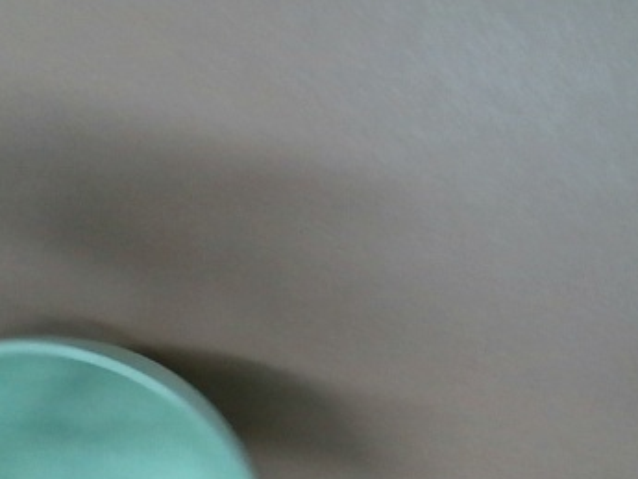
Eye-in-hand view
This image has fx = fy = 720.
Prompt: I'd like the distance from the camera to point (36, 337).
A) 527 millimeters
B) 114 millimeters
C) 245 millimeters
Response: C)

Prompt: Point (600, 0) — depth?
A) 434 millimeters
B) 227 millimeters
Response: B)

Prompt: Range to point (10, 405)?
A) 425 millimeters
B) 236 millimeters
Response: B)

